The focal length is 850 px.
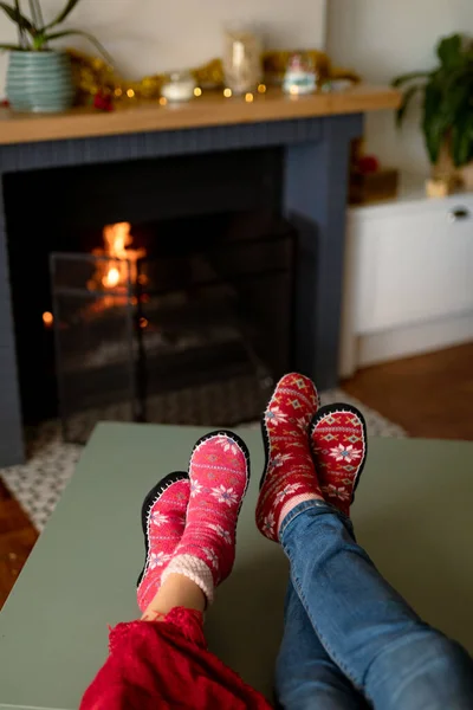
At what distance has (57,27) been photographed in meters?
2.13

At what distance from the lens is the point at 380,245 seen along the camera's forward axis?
266 cm

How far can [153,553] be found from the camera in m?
1.25

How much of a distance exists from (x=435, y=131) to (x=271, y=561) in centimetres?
185

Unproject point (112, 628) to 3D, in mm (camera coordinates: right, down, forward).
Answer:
(-168, 373, 1156)

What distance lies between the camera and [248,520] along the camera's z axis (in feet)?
4.86

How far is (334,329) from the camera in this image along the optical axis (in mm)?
2654

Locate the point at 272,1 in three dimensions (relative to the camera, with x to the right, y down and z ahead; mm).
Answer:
(102, -1000, 2402)

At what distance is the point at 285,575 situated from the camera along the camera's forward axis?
1337mm

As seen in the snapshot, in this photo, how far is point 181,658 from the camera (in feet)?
3.33

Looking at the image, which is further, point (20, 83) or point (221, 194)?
point (221, 194)

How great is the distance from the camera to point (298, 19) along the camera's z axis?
2.47 meters

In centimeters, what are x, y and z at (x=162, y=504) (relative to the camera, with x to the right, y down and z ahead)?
(-12, 24, 134)

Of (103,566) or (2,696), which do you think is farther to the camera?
(103,566)

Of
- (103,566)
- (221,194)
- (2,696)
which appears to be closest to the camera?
(2,696)

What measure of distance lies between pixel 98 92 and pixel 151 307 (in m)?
0.57

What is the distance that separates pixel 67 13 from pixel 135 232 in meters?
0.60

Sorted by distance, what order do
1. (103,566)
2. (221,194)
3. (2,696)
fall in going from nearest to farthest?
(2,696) → (103,566) → (221,194)

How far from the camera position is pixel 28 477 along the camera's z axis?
224 cm

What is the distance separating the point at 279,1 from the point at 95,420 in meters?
1.30

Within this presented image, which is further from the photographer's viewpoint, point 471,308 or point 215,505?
point 471,308

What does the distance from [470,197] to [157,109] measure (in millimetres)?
1153

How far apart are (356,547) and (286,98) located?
58.5 inches
